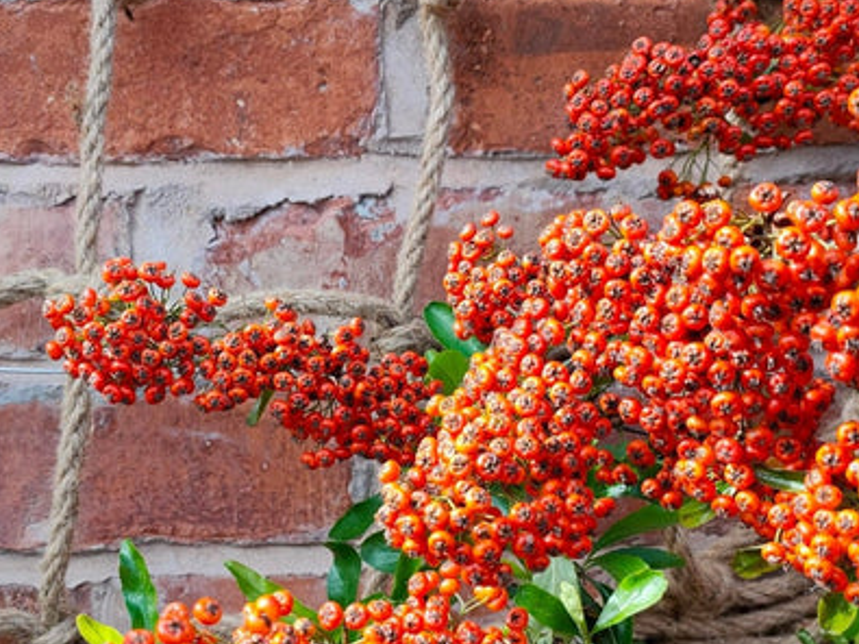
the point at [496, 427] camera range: 0.643 m
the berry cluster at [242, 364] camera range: 0.745 m
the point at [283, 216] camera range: 0.882 m
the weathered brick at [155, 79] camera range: 0.877 m
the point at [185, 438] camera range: 0.872 m
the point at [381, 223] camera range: 0.884 m
